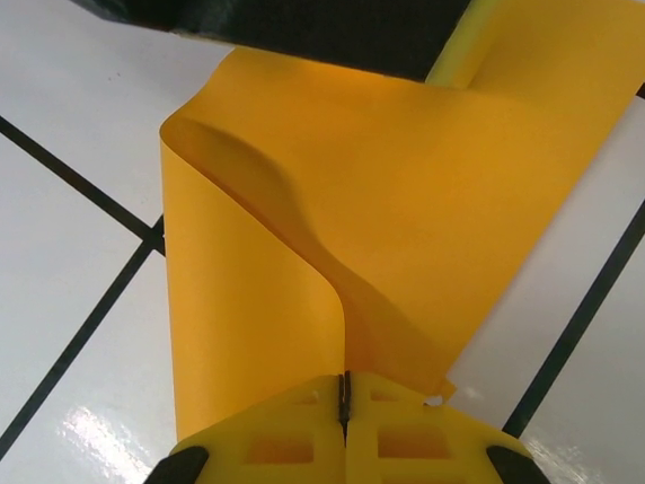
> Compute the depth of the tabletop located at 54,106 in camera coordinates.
About 13.3 cm from the camera.
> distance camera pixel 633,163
I'd say 10.3 cm.
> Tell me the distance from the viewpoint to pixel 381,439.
6.9 cm, roughly.
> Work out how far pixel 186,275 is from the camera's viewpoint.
11.1 cm, roughly.
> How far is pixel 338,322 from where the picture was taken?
It's about 10.5 cm away.
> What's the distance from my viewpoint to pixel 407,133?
Close to 11.2 cm.
